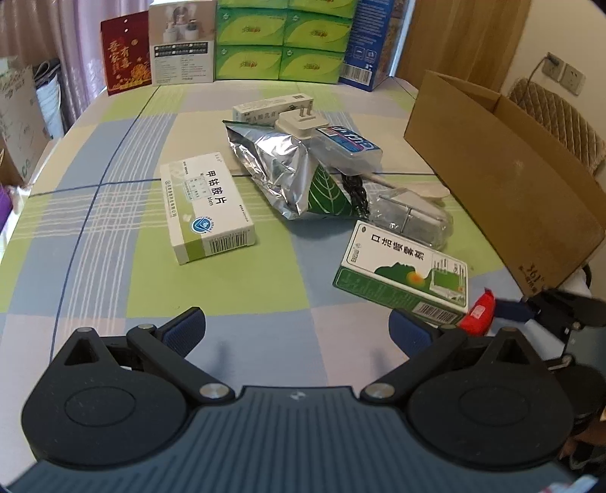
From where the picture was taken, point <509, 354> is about 72 mm away.
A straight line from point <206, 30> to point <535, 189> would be 567 mm long.
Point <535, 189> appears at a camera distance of 216 mm.
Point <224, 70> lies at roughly 479 mm from the camera.
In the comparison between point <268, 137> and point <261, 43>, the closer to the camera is point <268, 137>.
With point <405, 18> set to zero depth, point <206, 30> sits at -138 mm.
